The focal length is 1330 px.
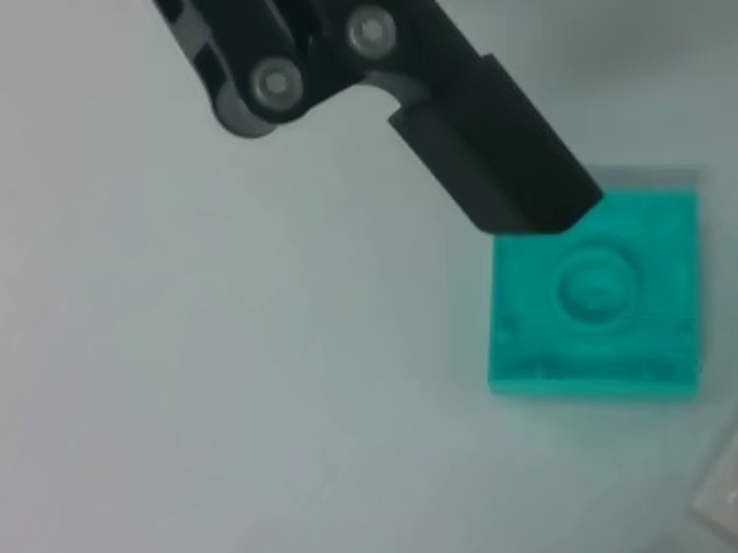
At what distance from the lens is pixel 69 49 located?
23.0 cm

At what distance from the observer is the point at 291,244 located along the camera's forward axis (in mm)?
216

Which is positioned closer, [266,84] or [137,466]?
[266,84]

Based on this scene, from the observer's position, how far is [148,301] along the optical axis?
0.217 metres

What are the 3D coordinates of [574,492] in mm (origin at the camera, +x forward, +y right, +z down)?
(200, 31, 33)

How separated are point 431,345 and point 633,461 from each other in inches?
1.43

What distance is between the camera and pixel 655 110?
21.5cm

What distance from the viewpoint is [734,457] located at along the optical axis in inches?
7.67

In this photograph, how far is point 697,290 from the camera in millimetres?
198

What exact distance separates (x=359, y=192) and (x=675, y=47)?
5.8 cm

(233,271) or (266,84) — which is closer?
(266,84)

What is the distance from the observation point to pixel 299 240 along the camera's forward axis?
0.216 meters

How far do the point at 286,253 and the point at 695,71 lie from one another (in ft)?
0.241

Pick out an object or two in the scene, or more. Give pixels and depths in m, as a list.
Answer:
- teal block (598, 317): 0.199 m

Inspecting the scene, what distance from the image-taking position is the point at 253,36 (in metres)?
0.131

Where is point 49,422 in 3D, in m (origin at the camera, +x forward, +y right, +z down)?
(0.213, -0.049, 0.023)

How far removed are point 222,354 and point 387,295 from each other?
0.090ft
